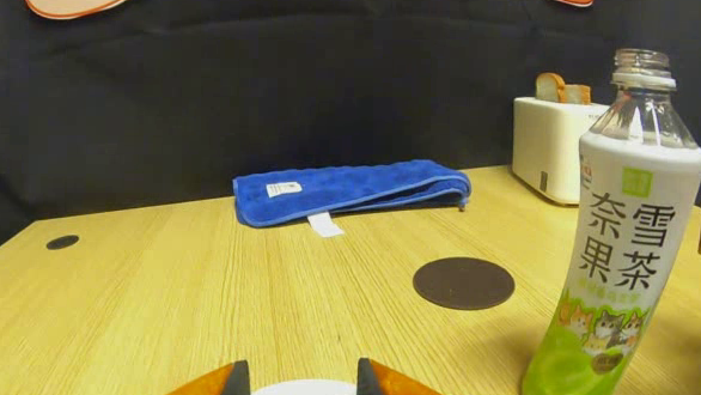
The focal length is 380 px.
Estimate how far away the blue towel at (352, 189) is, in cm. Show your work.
Real span: about 34.2 cm
Edge pixels: (234, 202), (466, 178)
Apparent span = sqrt((466 - 234)^2 + (202 - 178)^2) = 233 px
Depth = focal length * real span / apparent span = 380 * 34.2 / 233 = 55.8 cm
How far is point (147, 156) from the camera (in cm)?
59.2
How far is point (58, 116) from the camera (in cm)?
53.5
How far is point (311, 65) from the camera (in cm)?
53.8
